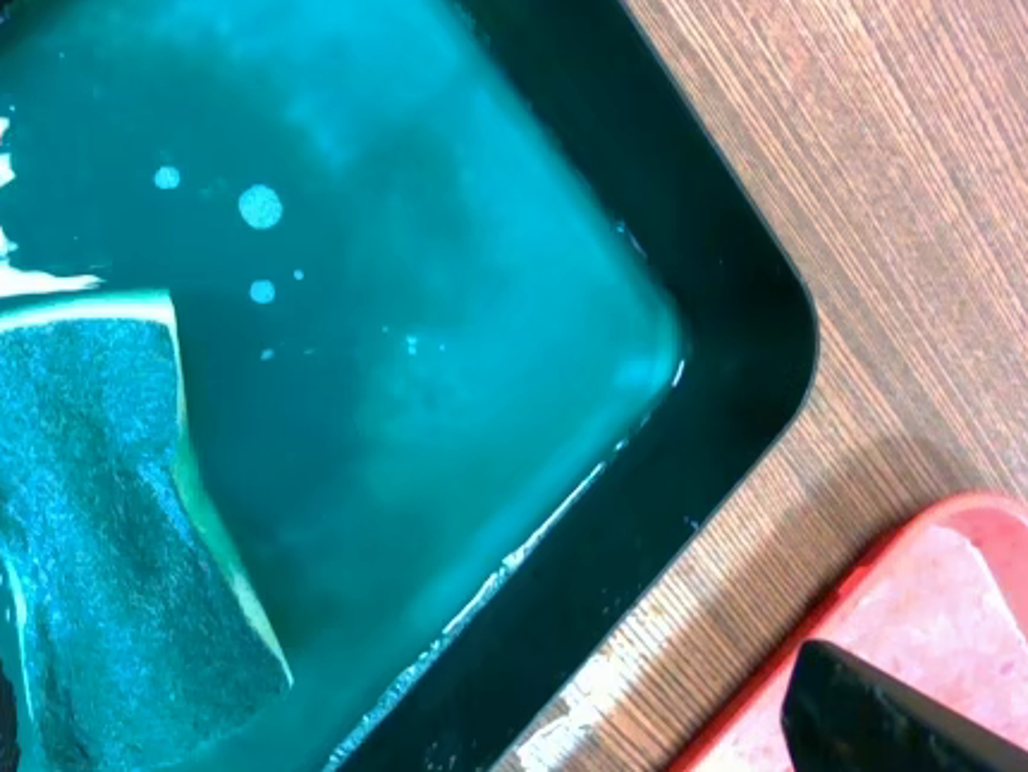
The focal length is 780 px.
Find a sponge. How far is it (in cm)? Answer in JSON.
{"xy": [34, 405], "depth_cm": 14.0}
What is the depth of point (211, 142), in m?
0.172
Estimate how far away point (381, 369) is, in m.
0.190
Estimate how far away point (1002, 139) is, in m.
0.257
